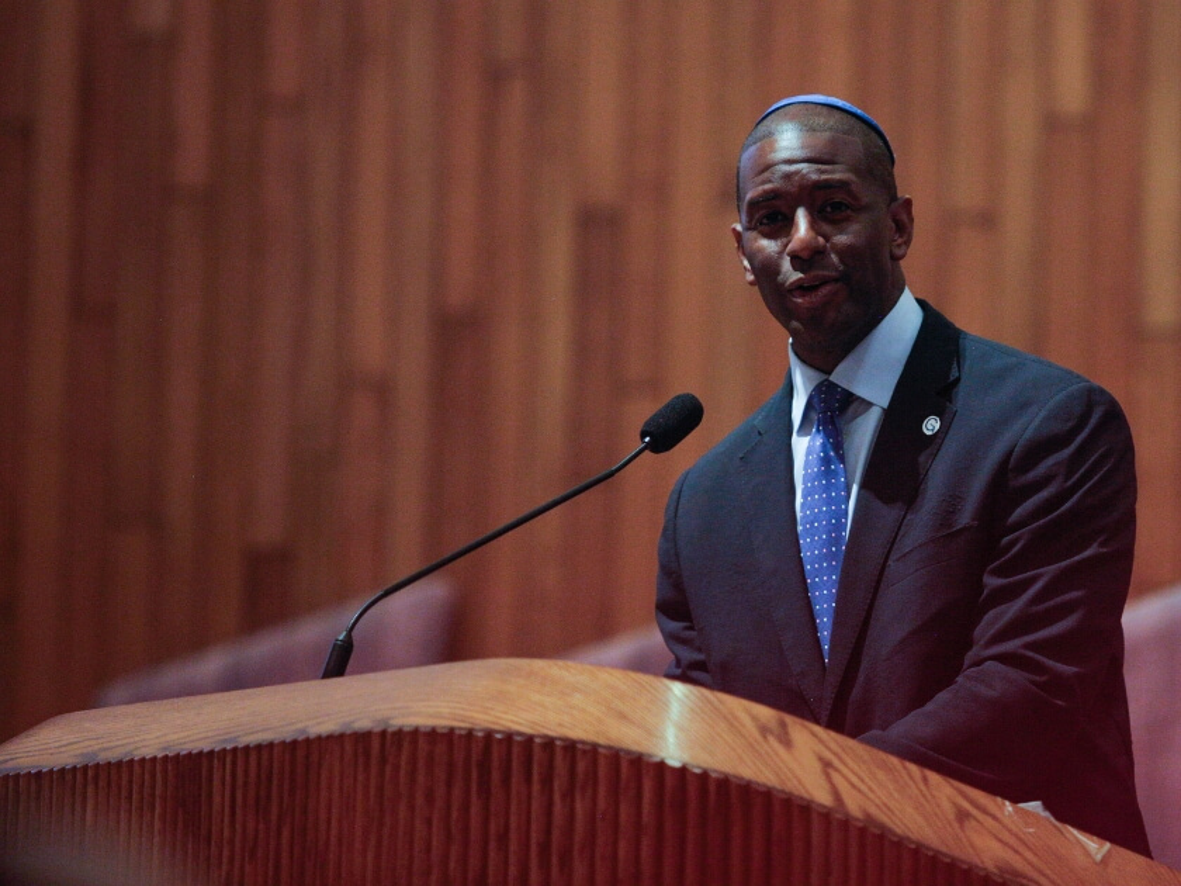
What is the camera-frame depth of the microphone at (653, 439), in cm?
985.4
